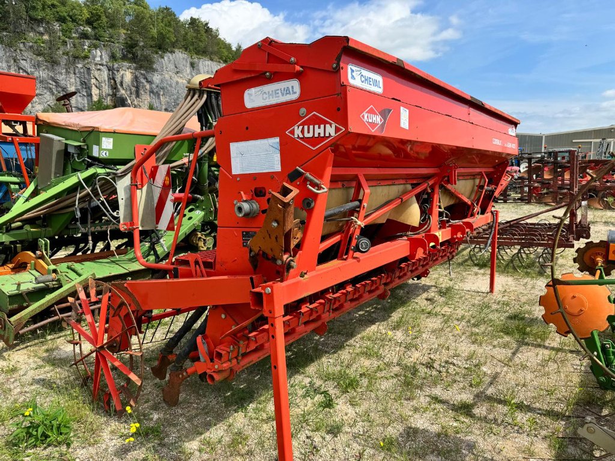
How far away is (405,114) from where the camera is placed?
2.68 metres

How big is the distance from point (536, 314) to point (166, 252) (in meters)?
4.62

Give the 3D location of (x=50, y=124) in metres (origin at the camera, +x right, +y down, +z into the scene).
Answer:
(-3.66, -1.51, 5.69)

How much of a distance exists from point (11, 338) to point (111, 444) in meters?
1.69

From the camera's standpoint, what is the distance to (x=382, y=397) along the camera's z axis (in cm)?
309

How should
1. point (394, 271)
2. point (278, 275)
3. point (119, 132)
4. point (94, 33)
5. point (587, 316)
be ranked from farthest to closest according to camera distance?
point (94, 33)
point (119, 132)
point (394, 271)
point (587, 316)
point (278, 275)

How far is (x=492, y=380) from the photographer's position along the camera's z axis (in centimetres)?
334

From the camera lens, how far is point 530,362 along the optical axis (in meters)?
3.60

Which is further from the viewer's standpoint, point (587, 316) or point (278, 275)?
point (587, 316)

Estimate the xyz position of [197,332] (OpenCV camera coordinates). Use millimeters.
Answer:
(-824, 761, 2986)

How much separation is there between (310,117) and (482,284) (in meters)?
4.79

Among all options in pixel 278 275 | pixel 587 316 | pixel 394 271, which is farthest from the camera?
pixel 394 271

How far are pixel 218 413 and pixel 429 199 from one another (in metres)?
2.86

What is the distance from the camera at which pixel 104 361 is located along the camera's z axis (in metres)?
2.91

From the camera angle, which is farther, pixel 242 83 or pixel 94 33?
pixel 94 33

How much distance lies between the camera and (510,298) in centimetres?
532

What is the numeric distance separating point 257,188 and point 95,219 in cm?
446

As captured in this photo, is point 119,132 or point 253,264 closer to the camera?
point 253,264

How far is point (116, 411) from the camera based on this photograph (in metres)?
2.89

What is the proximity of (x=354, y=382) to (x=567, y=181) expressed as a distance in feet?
48.7

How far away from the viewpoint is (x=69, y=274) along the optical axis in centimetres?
432

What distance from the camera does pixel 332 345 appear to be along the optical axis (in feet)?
13.1

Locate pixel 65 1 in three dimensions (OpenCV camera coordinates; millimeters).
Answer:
(-34378, -32503, 56656)
